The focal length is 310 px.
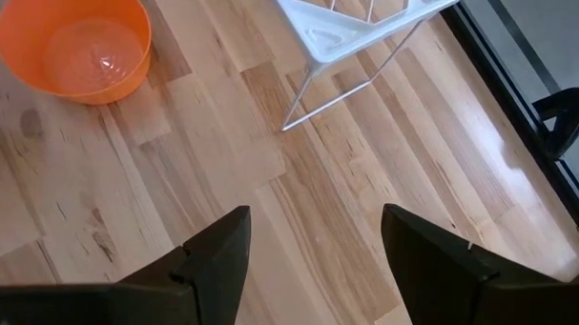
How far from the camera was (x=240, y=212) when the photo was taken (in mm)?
101

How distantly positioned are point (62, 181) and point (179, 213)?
10.8 cm

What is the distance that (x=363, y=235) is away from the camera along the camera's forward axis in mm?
314

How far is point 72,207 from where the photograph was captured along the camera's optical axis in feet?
0.90

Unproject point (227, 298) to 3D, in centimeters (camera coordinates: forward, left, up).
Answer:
(7.9, 1.6, -3.5)

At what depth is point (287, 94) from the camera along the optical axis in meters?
0.34

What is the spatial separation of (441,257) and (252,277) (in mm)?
243

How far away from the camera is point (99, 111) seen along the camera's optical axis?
299mm

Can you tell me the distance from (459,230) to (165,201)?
1.005 feet

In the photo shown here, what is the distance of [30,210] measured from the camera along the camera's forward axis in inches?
10.60

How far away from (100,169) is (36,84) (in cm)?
9.0

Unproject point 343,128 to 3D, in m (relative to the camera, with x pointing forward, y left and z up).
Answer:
(0.338, -0.059, 0.037)

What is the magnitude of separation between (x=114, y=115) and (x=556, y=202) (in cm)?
50.1

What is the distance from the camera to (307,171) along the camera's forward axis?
0.32 meters

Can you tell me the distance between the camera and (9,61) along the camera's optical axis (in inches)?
10.07

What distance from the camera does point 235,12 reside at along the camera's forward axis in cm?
34.8

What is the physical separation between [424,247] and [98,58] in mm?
343

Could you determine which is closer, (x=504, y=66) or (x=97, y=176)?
(x=97, y=176)

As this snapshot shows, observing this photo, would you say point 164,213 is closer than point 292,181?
Yes

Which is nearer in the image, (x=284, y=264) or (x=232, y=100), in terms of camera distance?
(x=284, y=264)

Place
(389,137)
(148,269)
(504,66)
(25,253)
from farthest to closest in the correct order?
(504,66) → (389,137) → (25,253) → (148,269)

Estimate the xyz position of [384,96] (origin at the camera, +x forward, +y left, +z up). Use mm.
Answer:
(356, -110, 76)

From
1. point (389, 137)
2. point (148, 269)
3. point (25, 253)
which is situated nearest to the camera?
point (148, 269)
